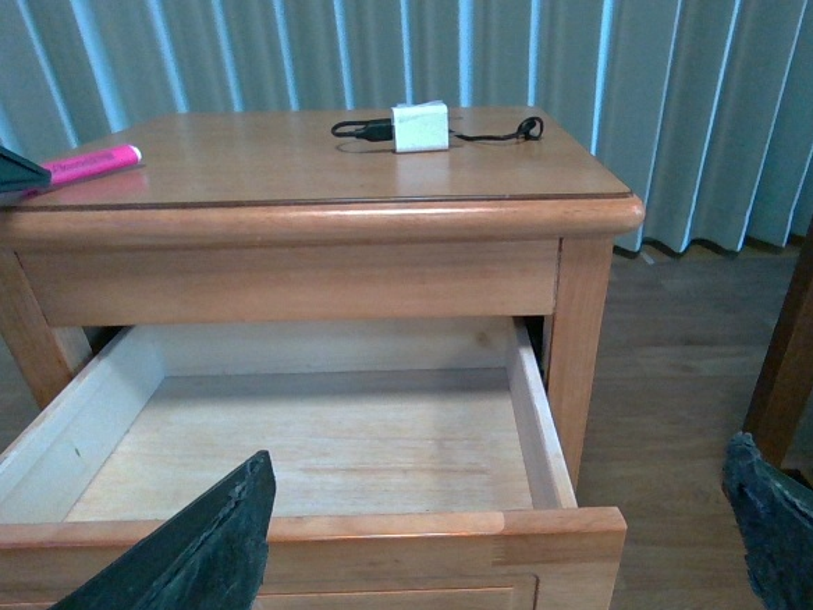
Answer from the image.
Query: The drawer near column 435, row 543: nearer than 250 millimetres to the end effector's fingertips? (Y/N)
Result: Y
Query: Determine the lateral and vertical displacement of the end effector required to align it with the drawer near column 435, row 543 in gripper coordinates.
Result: 13 millimetres left; 132 millimetres down
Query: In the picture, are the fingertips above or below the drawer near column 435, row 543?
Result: above
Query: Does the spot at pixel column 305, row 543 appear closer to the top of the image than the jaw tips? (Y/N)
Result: N
